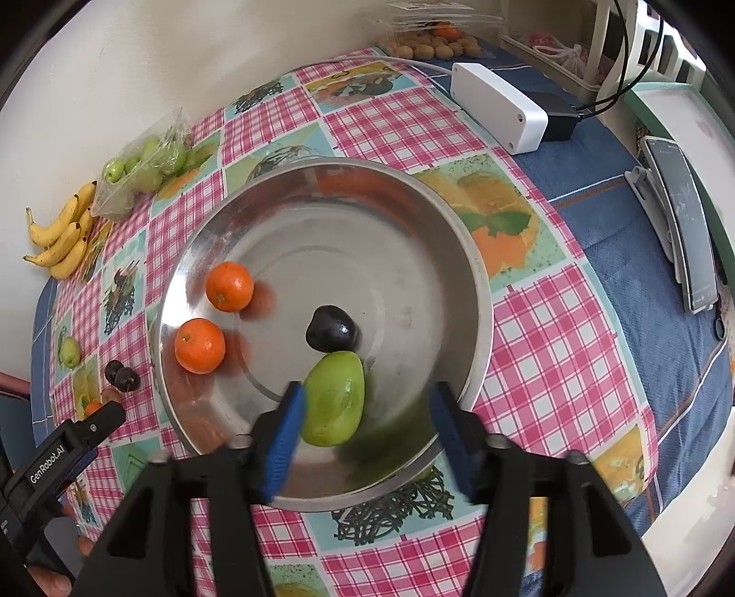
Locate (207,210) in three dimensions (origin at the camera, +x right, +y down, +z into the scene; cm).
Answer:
(-16.5, -10.9, 24.5)

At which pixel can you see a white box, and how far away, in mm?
(498,107), 176 mm

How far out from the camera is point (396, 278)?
0.184m

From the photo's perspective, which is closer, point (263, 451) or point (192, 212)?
point (263, 451)

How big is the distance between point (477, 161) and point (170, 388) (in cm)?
30.3

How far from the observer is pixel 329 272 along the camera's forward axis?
7.73 inches

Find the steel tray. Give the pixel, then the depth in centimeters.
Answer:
(464, 256), 14.7 centimeters

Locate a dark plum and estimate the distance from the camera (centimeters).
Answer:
(331,329), 16.1 centimeters

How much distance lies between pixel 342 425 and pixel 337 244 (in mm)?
125

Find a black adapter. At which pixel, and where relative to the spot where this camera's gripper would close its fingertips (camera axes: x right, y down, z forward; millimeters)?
[557,122], offset (178, -217, 40)

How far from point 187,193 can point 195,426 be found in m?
0.261

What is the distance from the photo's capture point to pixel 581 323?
0.150 m

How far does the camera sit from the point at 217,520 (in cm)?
4.4

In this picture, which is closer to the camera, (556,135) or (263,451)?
(263,451)

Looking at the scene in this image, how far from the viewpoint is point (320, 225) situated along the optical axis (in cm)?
20.7

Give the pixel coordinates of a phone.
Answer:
(686, 220)

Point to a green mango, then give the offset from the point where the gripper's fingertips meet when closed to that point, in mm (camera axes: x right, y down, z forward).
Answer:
(335, 404), offset (-17, 9, 9)

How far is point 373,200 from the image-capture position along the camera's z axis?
19.1cm

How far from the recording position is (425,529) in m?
0.136

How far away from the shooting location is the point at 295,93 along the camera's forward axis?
285mm

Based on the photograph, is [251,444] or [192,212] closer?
[251,444]

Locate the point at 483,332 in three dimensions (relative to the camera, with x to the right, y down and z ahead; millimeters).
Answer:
(59, 8, 134)

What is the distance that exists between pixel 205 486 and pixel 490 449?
0.278 feet
